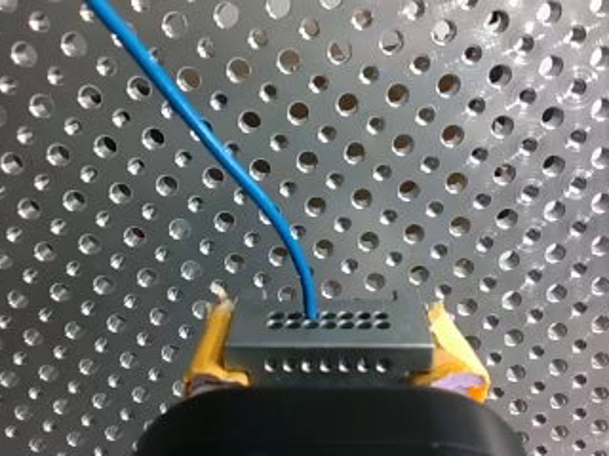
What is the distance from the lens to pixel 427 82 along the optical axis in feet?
0.746

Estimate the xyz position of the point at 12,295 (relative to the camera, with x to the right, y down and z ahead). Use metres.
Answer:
(-0.132, 0.031, 0.263)

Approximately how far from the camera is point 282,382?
0.116 metres

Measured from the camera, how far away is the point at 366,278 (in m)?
0.257

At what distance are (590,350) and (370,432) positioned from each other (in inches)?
9.15

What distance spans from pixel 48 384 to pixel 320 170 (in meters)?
0.169

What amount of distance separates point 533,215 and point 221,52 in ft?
0.481

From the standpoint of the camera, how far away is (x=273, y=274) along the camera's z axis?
0.843 ft

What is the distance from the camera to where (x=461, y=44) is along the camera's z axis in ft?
0.730

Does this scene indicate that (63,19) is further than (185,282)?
No

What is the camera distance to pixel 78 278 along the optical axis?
258mm

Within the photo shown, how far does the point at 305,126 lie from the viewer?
234 millimetres

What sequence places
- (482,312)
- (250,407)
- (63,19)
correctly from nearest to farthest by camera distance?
(250,407), (63,19), (482,312)

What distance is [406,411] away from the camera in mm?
80

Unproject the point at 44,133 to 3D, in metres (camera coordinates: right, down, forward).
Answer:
(-0.105, -0.038, 0.236)

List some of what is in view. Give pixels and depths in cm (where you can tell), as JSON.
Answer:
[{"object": "blue cable", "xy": [217, 143]}, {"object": "grey connector", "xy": [330, 337], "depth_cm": 11.4}, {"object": "perforated table", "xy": [541, 190], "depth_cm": 24.3}]

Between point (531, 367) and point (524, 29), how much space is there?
15.4 cm

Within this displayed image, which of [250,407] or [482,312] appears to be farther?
[482,312]
